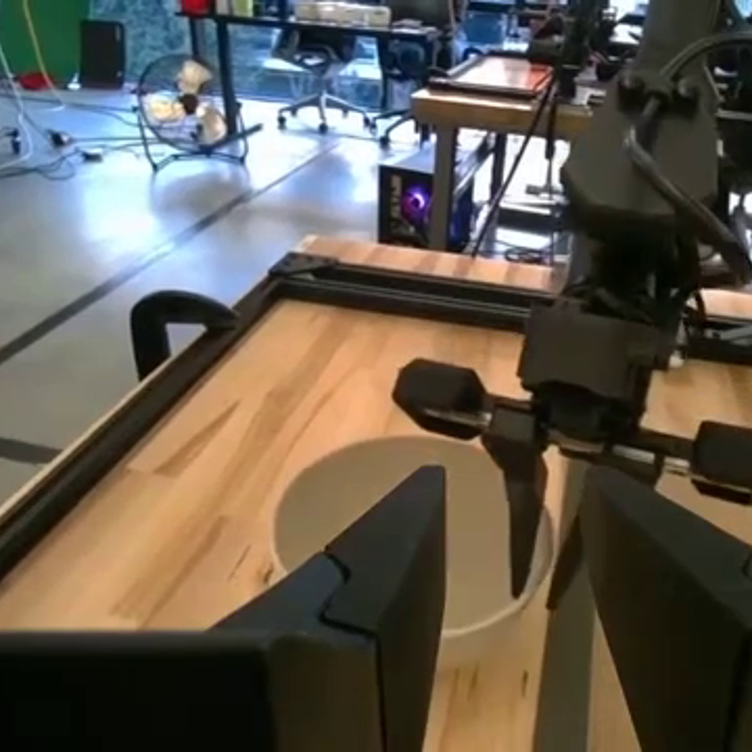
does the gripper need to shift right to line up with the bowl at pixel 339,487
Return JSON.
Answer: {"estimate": false}
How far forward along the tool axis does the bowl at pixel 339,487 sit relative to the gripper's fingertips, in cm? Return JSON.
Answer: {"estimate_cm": 24.5}
